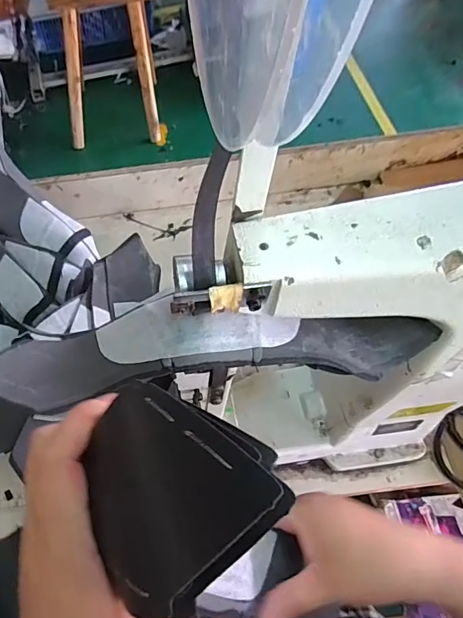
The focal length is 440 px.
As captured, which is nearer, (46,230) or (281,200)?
(46,230)

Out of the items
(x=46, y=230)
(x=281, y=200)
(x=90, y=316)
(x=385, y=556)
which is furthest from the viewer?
(x=281, y=200)

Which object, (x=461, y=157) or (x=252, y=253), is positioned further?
(x=461, y=157)

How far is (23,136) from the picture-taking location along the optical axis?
1923 mm

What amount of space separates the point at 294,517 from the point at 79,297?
0.38 metres

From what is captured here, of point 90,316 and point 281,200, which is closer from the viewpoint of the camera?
point 90,316

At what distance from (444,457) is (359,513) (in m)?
0.38

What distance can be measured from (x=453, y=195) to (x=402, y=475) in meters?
0.43

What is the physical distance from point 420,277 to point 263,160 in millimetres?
121

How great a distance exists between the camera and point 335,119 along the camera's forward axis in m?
1.99

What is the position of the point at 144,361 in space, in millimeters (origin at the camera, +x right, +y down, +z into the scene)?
(-62, 39, 296)

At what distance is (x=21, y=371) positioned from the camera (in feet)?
0.96

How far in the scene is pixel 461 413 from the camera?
2.146ft

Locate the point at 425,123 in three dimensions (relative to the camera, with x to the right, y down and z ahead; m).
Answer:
(0.706, -0.678, 2.018)

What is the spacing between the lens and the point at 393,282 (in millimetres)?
305

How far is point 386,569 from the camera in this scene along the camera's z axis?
0.935 feet

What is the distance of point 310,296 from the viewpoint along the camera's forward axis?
30.3cm

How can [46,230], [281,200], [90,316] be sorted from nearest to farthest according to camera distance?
1. [90,316]
2. [46,230]
3. [281,200]

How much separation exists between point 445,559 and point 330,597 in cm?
7.4

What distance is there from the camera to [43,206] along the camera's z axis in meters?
0.62

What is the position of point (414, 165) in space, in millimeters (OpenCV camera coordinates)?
(296, -230, 879)

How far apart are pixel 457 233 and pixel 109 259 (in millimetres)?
409

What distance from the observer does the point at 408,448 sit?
2.066ft
